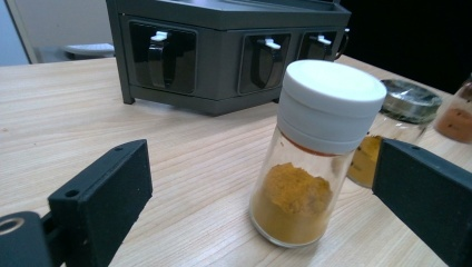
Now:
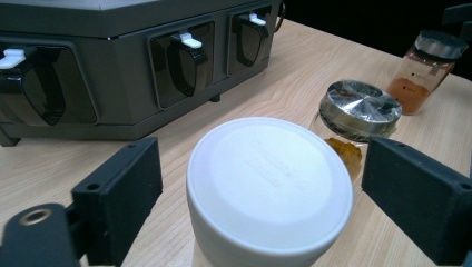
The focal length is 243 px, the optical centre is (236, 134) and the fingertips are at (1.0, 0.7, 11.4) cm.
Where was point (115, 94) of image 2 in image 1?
[210, 71]
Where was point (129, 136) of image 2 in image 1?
[211, 110]
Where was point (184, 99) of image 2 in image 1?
[256, 90]
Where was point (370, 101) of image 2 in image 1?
[415, 92]
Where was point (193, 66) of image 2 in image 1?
[270, 63]
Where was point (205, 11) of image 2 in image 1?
[286, 26]
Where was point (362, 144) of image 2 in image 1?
[401, 123]
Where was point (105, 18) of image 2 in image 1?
[222, 16]
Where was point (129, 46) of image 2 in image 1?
[231, 39]
